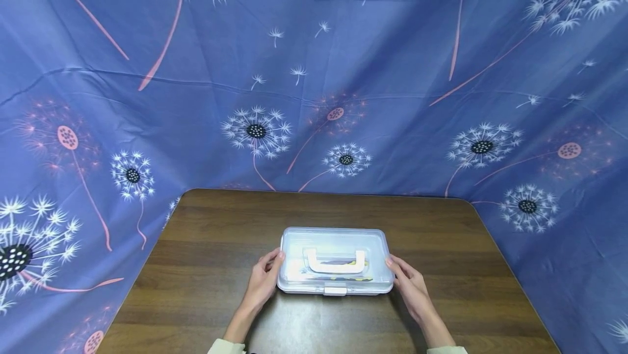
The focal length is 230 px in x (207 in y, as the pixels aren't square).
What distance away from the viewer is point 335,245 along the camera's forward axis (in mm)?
535

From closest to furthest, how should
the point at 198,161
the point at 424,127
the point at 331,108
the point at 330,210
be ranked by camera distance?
the point at 331,108
the point at 424,127
the point at 198,161
the point at 330,210

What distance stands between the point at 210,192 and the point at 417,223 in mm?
717

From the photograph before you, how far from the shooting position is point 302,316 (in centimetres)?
53.7

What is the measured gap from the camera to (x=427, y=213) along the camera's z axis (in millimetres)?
764

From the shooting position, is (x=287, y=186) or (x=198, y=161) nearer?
(x=198, y=161)

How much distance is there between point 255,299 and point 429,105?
0.596 meters

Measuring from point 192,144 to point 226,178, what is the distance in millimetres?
174

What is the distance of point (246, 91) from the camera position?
1.610 ft

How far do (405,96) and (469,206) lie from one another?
0.555 m

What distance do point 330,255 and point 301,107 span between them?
381 mm

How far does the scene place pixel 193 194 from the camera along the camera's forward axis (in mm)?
829

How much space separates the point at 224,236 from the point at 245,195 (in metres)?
0.182

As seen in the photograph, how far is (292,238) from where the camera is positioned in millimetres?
531

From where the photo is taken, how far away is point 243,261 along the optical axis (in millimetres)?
620

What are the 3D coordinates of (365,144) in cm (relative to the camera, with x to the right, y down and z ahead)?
(15.9, -10.1, 63.2)

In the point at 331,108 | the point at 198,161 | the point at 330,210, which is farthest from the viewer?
the point at 330,210

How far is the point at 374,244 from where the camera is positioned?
0.538 m

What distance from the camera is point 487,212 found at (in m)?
0.757

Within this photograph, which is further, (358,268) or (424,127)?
(424,127)

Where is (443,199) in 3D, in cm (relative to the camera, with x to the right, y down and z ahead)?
(49.5, 9.1, 83.0)

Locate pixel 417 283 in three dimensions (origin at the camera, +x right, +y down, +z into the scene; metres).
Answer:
(0.237, 0.255, 0.492)

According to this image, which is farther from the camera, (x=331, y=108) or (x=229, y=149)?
(x=229, y=149)
